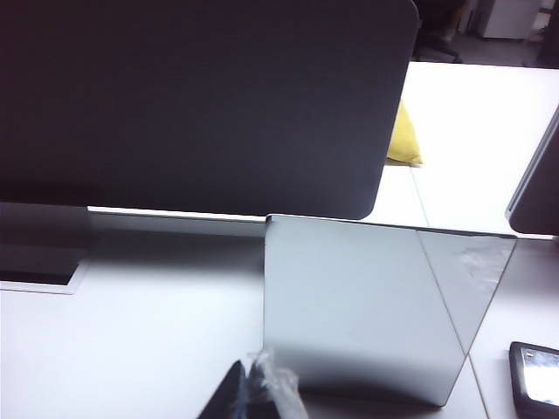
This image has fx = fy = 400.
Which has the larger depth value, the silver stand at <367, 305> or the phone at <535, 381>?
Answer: the phone
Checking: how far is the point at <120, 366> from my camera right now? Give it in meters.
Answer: 0.458 m
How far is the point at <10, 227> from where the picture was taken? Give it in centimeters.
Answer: 61.6 cm
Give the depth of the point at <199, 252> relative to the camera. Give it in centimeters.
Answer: 59.4 cm
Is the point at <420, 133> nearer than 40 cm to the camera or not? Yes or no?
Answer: no
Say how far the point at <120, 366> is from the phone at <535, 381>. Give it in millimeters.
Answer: 460 mm
